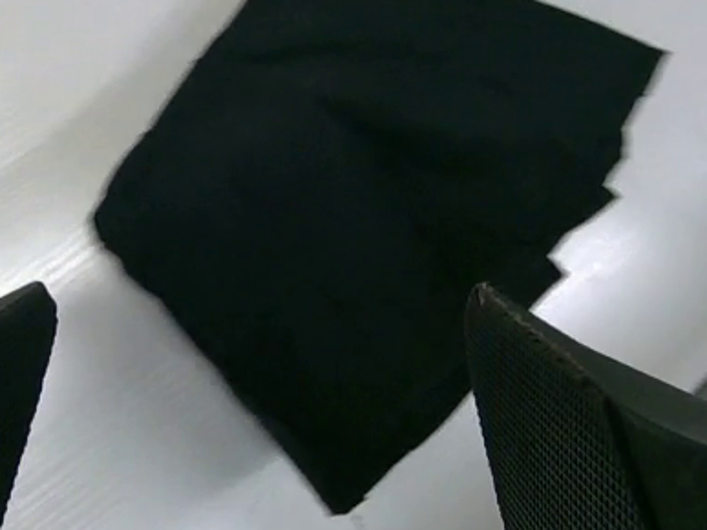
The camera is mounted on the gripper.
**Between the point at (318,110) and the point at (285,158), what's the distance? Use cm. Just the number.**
2.8

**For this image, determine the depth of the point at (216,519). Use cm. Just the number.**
36.1

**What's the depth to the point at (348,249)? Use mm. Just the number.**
351

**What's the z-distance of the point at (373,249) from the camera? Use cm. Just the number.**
35.7

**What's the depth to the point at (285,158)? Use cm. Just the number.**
33.5

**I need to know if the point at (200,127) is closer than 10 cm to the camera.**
No

